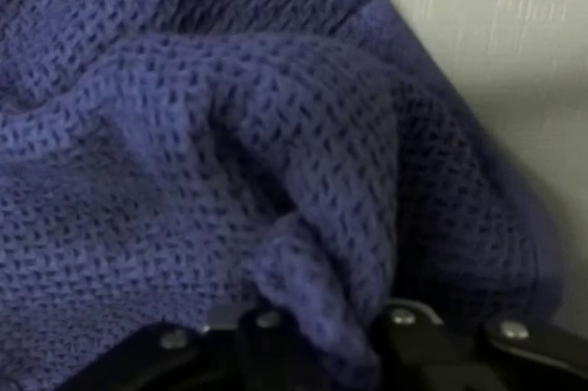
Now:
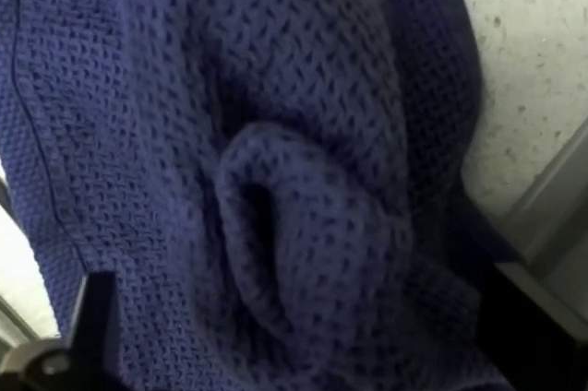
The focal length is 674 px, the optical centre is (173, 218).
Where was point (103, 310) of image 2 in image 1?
on the gripper
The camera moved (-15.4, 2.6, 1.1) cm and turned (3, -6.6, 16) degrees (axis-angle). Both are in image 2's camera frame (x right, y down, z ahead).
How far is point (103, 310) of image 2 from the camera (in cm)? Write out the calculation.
In image 1: it moves with the camera, so can't triangulate
Depth by eye ≈ 13.4 cm
